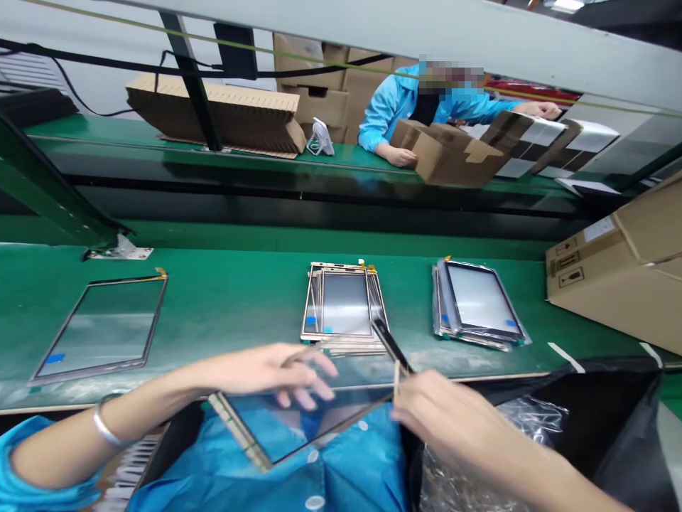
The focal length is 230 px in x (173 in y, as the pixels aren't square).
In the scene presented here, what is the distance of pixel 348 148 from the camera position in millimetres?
1238

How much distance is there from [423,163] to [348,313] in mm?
932

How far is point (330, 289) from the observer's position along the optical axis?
1.452ft

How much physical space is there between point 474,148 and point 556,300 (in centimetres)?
81.9

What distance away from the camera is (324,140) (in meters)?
0.943

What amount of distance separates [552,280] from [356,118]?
123.9cm

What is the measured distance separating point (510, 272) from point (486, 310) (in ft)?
0.869

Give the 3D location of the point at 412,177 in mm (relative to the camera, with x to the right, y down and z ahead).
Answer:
(335, -492, 1077)

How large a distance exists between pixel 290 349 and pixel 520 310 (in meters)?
0.529

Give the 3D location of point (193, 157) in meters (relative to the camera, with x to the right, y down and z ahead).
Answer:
(-0.575, -0.510, 0.883)

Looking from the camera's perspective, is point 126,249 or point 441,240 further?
point 441,240

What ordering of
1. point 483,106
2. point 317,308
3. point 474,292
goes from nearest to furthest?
point 317,308
point 474,292
point 483,106

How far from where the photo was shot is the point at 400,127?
111.1cm

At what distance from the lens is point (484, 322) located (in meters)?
0.409

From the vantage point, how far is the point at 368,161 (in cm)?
114.5

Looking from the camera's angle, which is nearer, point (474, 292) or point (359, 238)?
point (474, 292)

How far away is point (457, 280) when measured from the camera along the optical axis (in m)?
0.483

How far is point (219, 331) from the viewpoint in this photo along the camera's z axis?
0.367 metres

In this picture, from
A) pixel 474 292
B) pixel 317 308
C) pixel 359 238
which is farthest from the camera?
pixel 359 238

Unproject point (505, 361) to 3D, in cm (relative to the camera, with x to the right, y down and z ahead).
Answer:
(29.3, 24.9, 40.2)

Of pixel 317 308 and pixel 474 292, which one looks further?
pixel 474 292

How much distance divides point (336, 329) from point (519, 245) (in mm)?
732

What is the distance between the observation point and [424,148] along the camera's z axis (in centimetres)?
95.7
